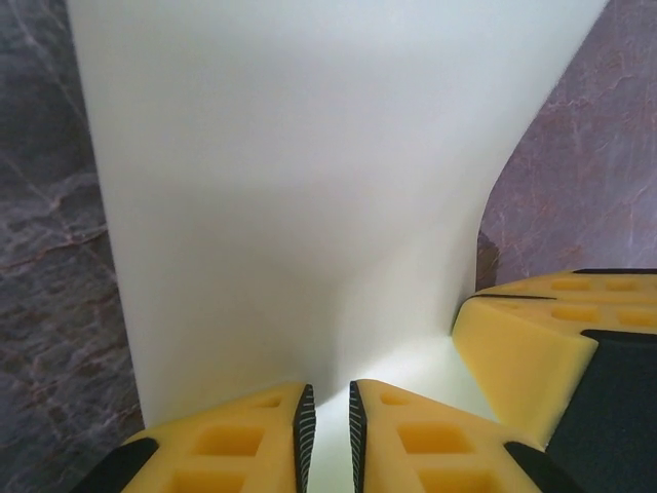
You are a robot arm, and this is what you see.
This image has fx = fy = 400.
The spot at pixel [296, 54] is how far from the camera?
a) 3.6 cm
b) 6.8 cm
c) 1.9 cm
b)
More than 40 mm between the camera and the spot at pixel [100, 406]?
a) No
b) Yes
b)
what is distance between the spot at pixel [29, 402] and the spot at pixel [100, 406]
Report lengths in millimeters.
10 mm.
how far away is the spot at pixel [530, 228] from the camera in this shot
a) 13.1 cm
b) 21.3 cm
a)
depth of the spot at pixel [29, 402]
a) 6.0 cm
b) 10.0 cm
a)
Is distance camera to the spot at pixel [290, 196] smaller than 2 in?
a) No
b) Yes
a)
